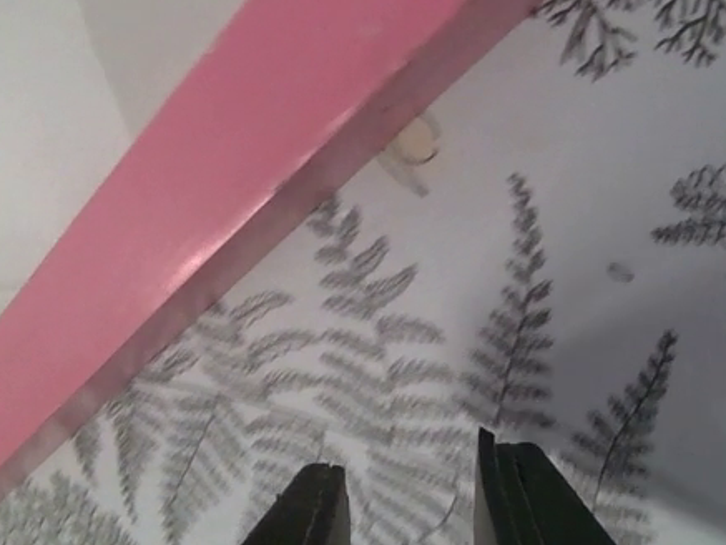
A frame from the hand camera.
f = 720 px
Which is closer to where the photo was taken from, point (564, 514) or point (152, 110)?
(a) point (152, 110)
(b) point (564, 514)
b
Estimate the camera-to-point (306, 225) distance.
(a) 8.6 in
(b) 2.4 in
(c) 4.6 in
c
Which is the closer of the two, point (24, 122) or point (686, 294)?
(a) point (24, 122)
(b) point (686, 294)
b
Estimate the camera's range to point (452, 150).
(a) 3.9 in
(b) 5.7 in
a
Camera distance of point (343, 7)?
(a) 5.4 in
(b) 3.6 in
b
